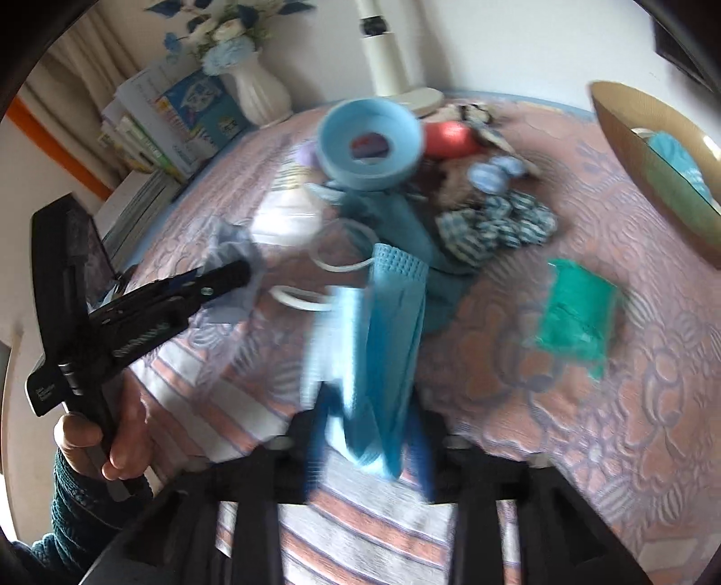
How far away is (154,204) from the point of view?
433 millimetres

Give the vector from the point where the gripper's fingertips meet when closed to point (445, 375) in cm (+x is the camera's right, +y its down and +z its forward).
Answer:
(4.0, -0.7, 0.5)

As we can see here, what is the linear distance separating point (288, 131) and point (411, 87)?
0.195 metres

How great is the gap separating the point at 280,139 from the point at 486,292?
1.163 ft

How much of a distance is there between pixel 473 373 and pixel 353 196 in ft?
0.412

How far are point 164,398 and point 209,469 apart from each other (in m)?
0.172

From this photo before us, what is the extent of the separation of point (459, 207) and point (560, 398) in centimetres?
12.4

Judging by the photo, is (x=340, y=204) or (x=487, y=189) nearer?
(x=487, y=189)

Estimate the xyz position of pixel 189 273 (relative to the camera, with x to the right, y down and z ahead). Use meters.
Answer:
(-0.131, -0.034, 0.179)

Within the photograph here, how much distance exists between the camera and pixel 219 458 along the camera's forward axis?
0.481 ft

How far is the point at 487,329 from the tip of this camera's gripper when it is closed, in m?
0.072

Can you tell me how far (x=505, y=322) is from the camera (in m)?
0.136

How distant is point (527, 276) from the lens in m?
0.143

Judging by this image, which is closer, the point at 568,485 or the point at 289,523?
the point at 568,485

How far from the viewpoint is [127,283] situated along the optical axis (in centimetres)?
33.1

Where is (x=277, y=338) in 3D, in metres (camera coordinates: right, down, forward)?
(-0.056, 0.014, 0.175)

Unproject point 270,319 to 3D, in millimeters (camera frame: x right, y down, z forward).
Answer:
(-64, 1, 185)

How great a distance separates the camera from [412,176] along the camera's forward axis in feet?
0.515

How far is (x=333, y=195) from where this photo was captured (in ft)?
0.621

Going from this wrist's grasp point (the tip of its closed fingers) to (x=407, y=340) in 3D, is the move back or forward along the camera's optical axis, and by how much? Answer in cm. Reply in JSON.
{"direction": "back", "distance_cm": 2.0}

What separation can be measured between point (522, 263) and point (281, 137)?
1.178 ft

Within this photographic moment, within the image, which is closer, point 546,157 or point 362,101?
point 362,101

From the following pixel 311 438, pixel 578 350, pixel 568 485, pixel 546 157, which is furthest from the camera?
pixel 546 157

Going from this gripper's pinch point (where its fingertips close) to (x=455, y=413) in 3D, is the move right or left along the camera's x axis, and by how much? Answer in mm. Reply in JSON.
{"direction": "right", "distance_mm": 44}

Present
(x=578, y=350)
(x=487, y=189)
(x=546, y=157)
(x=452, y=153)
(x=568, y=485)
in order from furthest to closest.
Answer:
(x=546, y=157) → (x=452, y=153) → (x=487, y=189) → (x=578, y=350) → (x=568, y=485)

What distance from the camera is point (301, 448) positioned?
7.5 centimetres

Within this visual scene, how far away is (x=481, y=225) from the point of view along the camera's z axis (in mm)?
149
